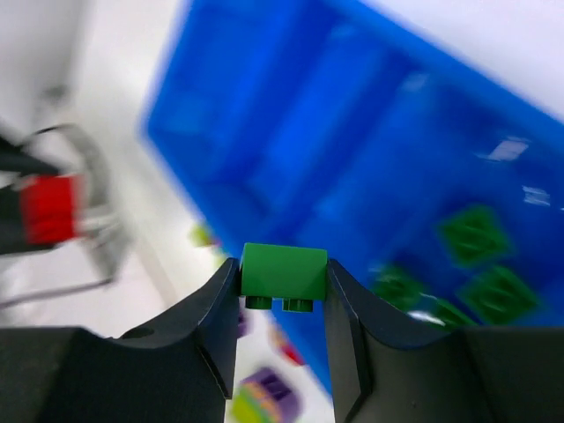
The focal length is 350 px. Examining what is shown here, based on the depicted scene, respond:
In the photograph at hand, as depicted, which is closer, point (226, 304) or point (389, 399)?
point (389, 399)

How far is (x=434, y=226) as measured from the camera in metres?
0.251

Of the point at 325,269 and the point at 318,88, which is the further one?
the point at 318,88

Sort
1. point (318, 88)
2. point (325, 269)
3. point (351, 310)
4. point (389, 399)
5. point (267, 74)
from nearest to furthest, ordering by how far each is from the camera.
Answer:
point (389, 399), point (351, 310), point (325, 269), point (267, 74), point (318, 88)

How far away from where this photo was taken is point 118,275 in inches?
22.04

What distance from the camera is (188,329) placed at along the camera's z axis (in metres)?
0.075

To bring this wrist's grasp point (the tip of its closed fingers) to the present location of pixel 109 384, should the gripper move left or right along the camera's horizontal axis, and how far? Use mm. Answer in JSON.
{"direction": "left", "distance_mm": 19}

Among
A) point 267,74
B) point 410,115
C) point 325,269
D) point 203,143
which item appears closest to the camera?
point 325,269

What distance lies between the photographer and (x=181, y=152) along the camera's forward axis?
342mm

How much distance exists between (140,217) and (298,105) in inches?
12.48

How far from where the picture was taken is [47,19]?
0.630 meters

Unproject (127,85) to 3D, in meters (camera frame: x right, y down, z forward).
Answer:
(-0.238, -0.192, 0.508)

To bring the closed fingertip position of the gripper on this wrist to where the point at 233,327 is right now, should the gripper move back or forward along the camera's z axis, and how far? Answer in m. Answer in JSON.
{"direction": "back", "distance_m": 0.034}

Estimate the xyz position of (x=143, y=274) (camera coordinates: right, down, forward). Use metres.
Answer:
(-0.215, 0.087, 0.512)

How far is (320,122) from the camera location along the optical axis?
306 mm

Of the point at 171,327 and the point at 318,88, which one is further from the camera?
the point at 318,88

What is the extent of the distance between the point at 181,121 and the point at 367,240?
225 mm

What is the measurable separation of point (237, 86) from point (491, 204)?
0.880 feet

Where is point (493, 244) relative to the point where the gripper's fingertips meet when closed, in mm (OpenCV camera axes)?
(130, -4, 64)

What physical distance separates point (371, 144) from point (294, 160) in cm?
7.8

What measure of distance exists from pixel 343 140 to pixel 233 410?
0.996ft

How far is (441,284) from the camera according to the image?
249 millimetres

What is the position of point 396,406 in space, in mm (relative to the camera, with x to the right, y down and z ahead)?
(19, 33, 60)

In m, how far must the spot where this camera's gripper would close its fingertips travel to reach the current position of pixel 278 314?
0.109

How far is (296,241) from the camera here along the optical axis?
1.080 ft

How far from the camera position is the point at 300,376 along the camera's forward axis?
346 mm

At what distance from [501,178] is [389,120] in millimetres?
89
